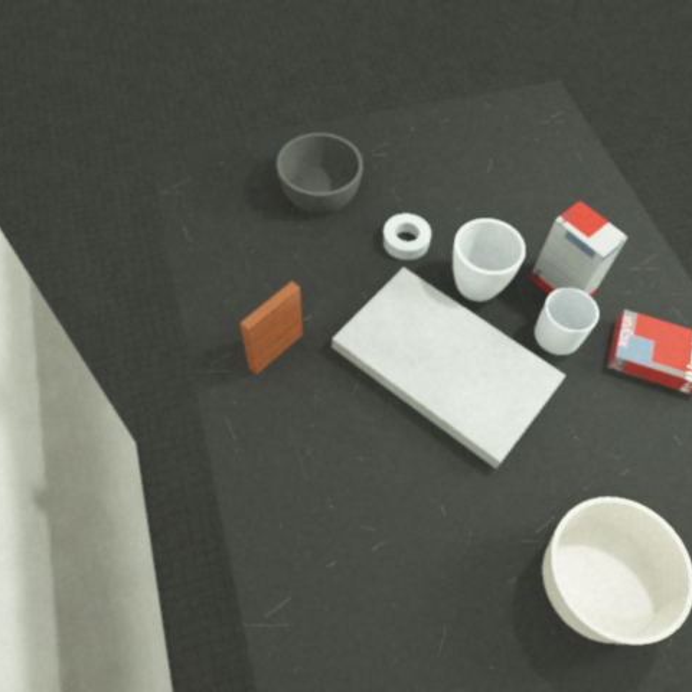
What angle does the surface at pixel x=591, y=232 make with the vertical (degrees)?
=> 90
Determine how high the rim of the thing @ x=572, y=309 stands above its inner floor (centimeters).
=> 5
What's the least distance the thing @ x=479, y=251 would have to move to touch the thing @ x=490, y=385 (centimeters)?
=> 2
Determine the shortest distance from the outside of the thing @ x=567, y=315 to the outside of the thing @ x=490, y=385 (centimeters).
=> 3
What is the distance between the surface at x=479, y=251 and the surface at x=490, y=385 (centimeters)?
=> 18
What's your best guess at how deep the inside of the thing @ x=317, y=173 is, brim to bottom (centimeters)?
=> 5
